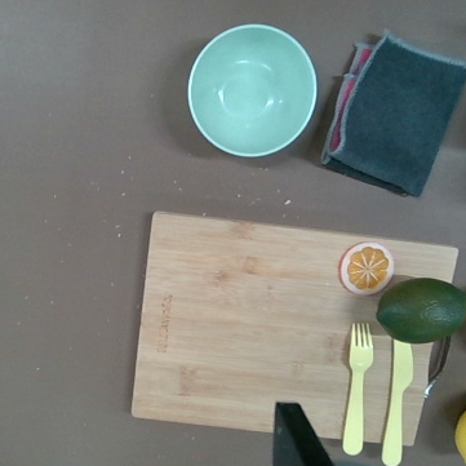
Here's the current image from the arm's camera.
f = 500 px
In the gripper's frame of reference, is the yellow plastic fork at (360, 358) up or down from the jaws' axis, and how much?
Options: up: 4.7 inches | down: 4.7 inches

down: 4.7 inches

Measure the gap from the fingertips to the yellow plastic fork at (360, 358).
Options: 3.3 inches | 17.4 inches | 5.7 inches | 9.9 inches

17.4 inches

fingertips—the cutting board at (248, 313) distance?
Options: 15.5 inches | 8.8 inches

15.5 inches

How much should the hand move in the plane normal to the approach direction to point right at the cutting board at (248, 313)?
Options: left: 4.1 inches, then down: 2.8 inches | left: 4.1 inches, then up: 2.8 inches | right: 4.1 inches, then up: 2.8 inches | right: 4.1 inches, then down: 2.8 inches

right: 4.1 inches, then down: 2.8 inches

